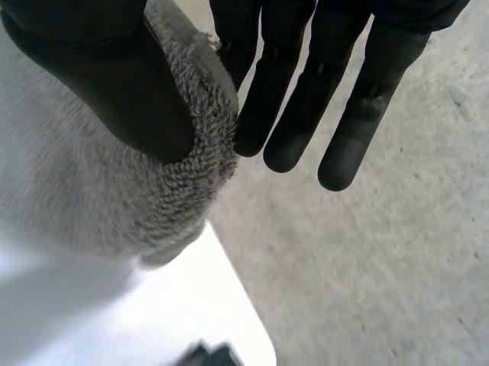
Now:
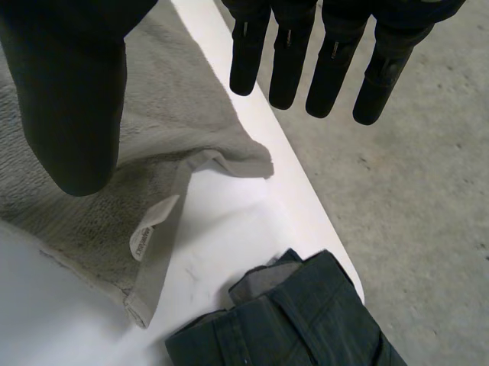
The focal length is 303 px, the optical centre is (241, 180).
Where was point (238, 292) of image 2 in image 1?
out of view
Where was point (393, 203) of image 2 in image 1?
[295, 284]
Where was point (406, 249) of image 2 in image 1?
[307, 322]
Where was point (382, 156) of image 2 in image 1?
[285, 247]
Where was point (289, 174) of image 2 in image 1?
[212, 263]
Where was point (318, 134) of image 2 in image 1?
[237, 227]
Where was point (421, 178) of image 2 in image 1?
[313, 265]
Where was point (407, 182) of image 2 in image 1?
[304, 268]
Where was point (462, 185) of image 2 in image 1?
[341, 272]
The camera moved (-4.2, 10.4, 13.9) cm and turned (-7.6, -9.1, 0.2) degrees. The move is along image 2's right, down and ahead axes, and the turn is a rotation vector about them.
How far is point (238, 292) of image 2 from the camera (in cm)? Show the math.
Match in image 1: out of view, so can't triangulate
Estimated depth: about 23.5 cm
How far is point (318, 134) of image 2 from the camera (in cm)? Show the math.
Match in image 1: (237, 227)
Lens distortion: small
Without the rotation = (237, 227) rotated by (7.6, 9.1, -0.2) degrees = (285, 187)
Disparity in y = 187 - 134 = 53 px
Pixels from centre = 187 - 180 = 7 px
Depth = (focal length * move down - pixels from centre * move ahead) / disparity = (303 * 10.4 - 7 * 13.9) / 53 = (3151.2 - 97.3) / 53 = 3053.9 / 53 = 57.6 cm
